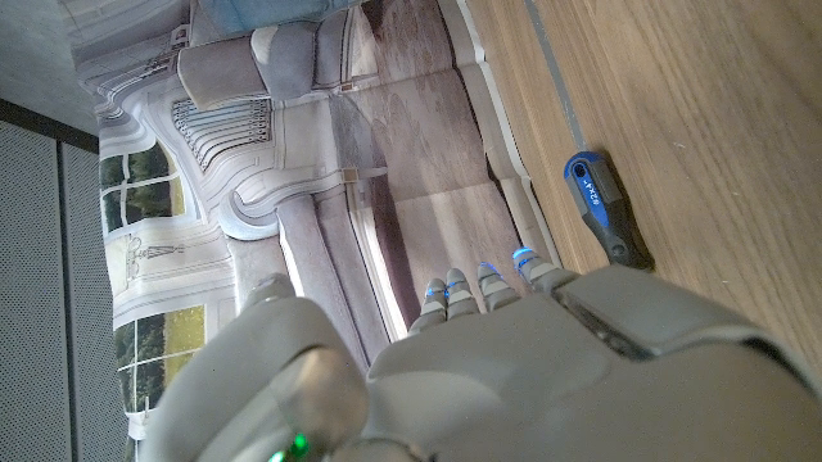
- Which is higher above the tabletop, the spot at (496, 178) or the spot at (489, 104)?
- The spot at (496, 178)
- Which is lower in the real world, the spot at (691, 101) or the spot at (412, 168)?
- The spot at (691, 101)
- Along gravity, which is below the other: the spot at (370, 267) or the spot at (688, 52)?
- The spot at (688, 52)
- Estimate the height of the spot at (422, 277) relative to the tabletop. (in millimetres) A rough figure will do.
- 198 millimetres
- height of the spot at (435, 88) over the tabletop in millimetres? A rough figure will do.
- 104 millimetres
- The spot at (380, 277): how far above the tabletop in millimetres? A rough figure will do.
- 257 millimetres
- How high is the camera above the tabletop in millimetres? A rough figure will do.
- 158 millimetres
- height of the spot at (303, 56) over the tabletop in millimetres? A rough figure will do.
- 322 millimetres
